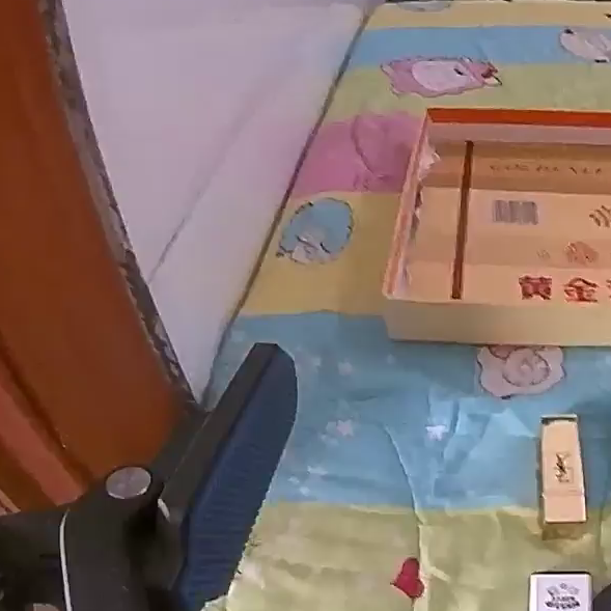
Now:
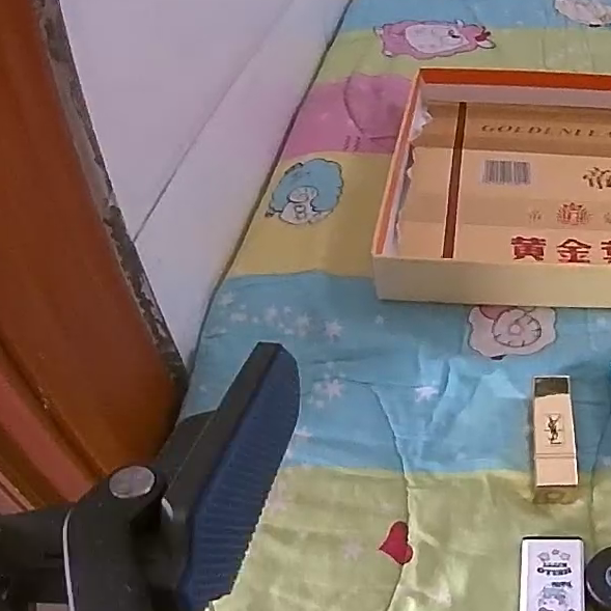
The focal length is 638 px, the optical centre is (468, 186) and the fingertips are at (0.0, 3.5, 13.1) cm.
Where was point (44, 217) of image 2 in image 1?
[61, 261]
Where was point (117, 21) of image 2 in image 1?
[134, 62]
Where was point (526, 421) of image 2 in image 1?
[535, 459]
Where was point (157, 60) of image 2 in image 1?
[169, 105]
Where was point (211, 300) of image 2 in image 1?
[223, 339]
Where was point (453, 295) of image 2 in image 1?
[463, 334]
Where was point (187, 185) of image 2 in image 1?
[199, 226]
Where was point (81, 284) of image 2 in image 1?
[97, 326]
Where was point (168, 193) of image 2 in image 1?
[181, 236]
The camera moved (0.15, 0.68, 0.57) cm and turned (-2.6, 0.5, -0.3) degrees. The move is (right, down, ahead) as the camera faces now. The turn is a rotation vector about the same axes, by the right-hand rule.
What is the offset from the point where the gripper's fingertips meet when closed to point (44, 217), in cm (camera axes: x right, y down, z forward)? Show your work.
In image 1: (61, 261)
Lens distortion: too large to triangulate
Depth ≈ 20.3 cm
Right of the camera ≈ -16.1 cm
Down from the camera ≈ 1.2 cm
Offset = (right, down, depth) − fingertips = (-16.1, 1.2, 20.3) − (0.0, 3.5, 13.1) = (-16.1, -2.3, 7.2) cm
Would the fingertips close on that exact spot? no
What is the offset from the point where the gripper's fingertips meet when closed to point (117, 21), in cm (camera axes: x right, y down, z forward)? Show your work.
In image 1: (134, 62)
Lens distortion: too large to triangulate
Depth ≈ 24.6 cm
Right of the camera ≈ -15.6 cm
Down from the camera ≈ -7.3 cm
Offset = (right, down, depth) − fingertips = (-15.6, -7.3, 24.6) − (0.0, 3.5, 13.1) = (-15.6, -10.8, 11.5) cm
Would the fingertips close on that exact spot? no
